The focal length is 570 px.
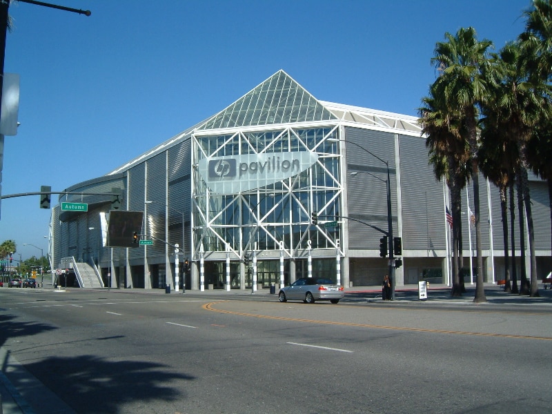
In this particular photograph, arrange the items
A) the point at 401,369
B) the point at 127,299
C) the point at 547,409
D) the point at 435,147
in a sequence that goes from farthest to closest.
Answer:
the point at 127,299, the point at 435,147, the point at 401,369, the point at 547,409

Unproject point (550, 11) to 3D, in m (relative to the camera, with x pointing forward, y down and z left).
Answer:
(28.12, -9.73, -13.67)

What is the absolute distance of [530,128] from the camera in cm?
3027

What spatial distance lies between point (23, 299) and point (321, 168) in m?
33.5

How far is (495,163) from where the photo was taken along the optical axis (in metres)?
36.9

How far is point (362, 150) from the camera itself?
6359cm

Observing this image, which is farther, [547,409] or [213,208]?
[213,208]

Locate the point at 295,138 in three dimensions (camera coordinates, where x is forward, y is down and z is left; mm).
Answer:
(64125, -7783, -2229)

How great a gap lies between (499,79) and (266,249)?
127ft

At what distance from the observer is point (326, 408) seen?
25.0ft

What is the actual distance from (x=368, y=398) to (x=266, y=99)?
63669 millimetres

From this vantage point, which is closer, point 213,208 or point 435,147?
point 435,147

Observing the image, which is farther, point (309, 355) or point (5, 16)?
point (309, 355)

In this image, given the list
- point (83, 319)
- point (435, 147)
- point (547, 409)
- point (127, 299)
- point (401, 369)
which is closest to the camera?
point (547, 409)

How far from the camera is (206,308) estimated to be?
94.7ft

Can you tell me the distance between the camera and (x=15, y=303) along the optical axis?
3572 centimetres

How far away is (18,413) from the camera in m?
7.73

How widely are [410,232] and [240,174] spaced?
69.0ft

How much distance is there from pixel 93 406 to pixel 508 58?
29487mm

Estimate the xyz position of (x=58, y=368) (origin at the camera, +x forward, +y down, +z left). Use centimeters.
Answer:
(1142, 327, 438)

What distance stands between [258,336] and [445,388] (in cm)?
786

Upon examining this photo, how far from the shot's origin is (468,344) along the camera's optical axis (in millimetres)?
13102

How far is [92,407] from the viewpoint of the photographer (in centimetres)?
818
